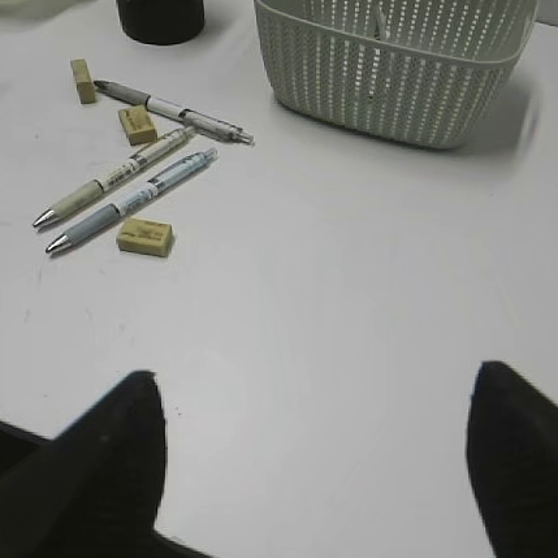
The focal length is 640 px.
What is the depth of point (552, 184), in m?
0.499
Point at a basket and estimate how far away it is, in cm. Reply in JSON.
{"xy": [397, 66], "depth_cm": 45.5}
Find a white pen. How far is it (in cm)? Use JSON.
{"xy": [181, 137], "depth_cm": 49.7}
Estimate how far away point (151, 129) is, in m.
0.493
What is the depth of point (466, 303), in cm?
42.1
